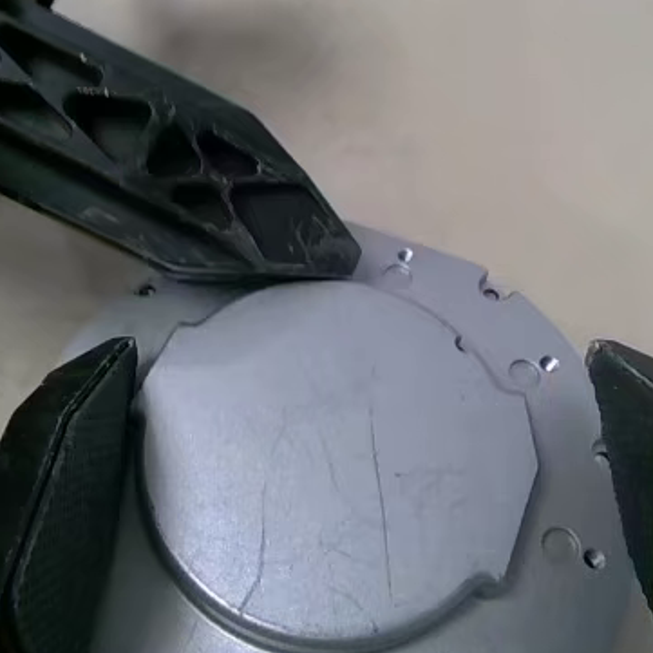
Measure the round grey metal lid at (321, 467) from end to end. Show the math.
True span ≈ 5.2 cm
Endpoints: (143, 472), (535, 462)
Span in the image = √((535 - 143)² + (472 - 462)²) = 392 px
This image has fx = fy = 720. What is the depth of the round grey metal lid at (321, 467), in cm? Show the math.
Distance = focal length × true span / span in the image = 720 × 5.2 / 392 = 9.6 cm
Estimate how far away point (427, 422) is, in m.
0.097
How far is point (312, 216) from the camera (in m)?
0.118
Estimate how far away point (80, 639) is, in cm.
7.6
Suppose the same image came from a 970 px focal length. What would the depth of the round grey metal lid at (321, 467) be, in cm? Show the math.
Distance = focal length × true span / span in the image = 970 × 5.2 / 392 = 12.9 cm
